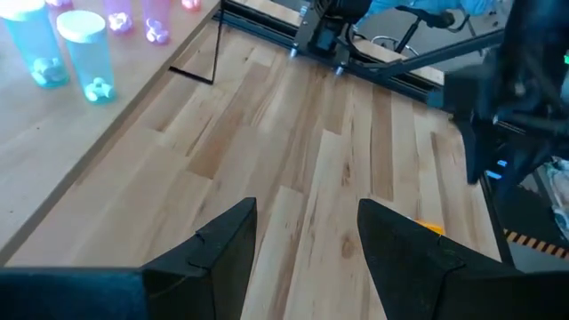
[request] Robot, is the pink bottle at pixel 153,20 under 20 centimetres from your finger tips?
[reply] No
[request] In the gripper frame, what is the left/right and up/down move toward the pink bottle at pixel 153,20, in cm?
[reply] It's 13.8 centimetres left and 8.9 centimetres up.
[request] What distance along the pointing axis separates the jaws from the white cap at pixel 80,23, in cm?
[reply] About 11.0 centimetres, forward only.
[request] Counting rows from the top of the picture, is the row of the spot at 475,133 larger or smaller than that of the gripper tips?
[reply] The row number is smaller for the spot at 475,133.
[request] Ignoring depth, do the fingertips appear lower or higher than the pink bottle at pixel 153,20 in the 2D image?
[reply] The fingertips are lower in the 2D image.
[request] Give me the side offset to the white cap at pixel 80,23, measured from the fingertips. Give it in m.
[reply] It's 0.146 metres left.
